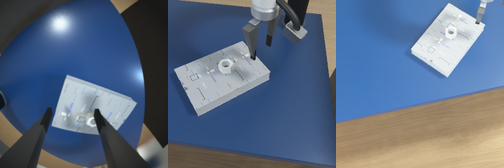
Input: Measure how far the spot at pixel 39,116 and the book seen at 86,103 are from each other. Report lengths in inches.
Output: 7.2 in
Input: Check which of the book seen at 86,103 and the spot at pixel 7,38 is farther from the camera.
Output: the spot at pixel 7,38
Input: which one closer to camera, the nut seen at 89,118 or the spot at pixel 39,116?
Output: the nut seen at 89,118
